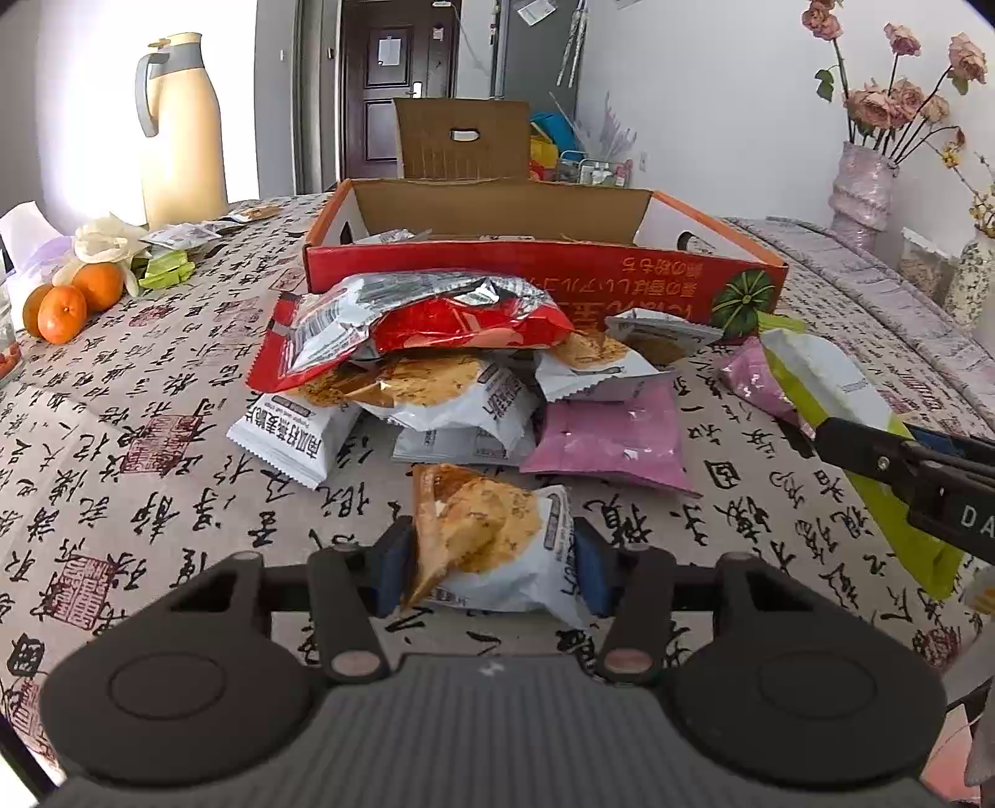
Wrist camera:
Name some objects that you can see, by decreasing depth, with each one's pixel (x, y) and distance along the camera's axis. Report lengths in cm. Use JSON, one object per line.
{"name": "beige thermos jug", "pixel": [183, 179], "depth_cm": 48.8}
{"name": "pink snack packet", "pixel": [747, 373], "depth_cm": 26.0}
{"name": "red cardboard box", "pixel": [599, 253], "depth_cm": 25.3}
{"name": "pink snack packet", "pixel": [637, 440], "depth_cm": 19.7}
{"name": "red and silver snack bag", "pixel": [306, 337], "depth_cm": 18.3}

